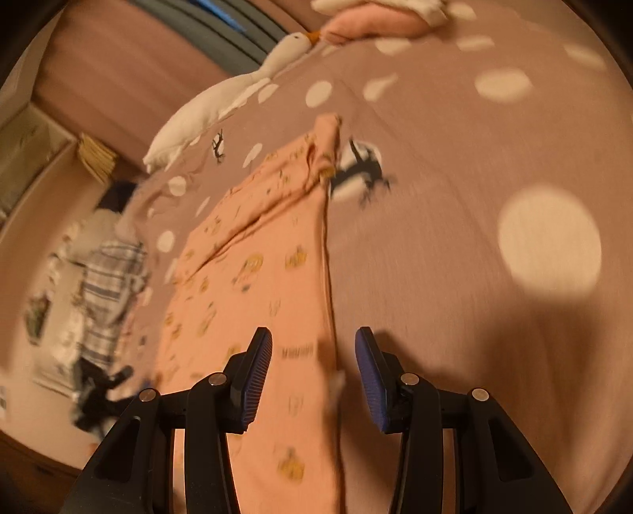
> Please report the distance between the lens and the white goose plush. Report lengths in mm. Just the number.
636
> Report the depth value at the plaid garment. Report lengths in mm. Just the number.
811
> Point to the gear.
Not in view.
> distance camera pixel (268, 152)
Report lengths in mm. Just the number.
427
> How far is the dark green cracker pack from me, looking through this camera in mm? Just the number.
No dark green cracker pack in this image.
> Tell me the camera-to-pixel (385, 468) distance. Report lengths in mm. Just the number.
85
